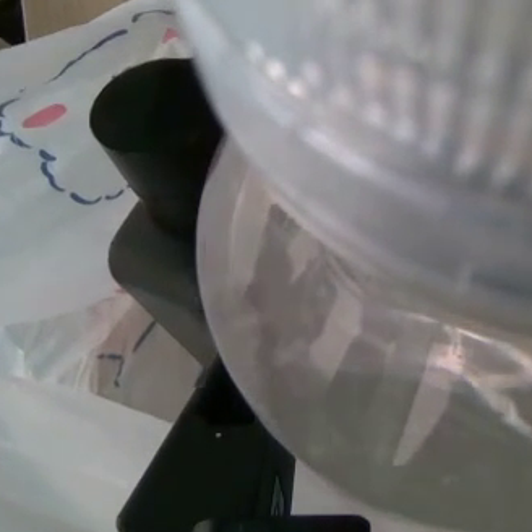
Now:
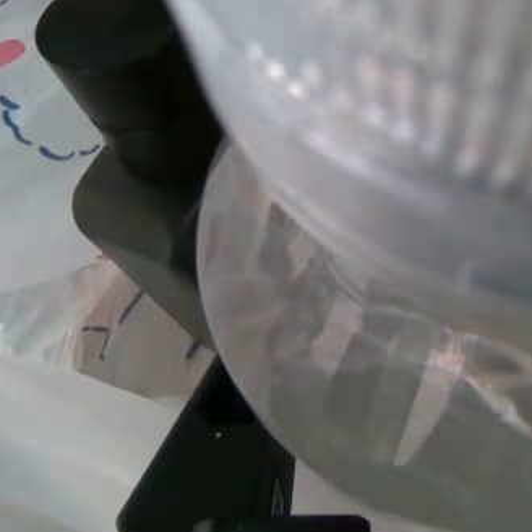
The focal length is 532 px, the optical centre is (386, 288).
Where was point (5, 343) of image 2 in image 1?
[26, 367]
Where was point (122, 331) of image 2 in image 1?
[135, 359]
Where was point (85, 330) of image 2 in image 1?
[100, 357]
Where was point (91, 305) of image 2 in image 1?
[106, 333]
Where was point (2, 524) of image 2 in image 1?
out of view
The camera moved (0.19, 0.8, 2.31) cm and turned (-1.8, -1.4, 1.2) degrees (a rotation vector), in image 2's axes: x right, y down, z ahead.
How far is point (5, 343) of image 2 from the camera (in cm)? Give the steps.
In image 1: (26, 367)
Lens distortion: small
With the camera's turn undone = (26, 367) rotated by (1.8, 1.4, -1.2) degrees = (48, 356)
Disparity in x = 48 − 5 = 43 px
Pixels from centre = 48 − 386 = -338 px
Depth = (focal length × move right − pixels from centre × move ahead) ÷ disparity = (532 × 0.19 − (-338) × 2.31) ÷ 43 = (101.08 − (-780.78)) ÷ 43 = 881.86 ÷ 43 = 20.5 cm
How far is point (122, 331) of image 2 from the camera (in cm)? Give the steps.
In image 1: (135, 359)
Lens distortion: small
With the camera's turn undone = (135, 359) rotated by (1.8, 1.4, -1.2) degrees = (153, 346)
Disparity in x = 153 − 122 = 31 px
Pixels from centre = 153 − 386 = -233 px
Depth = (focal length × move right − pixels from centre × move ahead) ÷ disparity = (532 × 0.19 − (-233) × 2.31) ÷ 31 = (101.08 − (-538.23)) ÷ 31 = 639.31 ÷ 31 = 20.6 cm
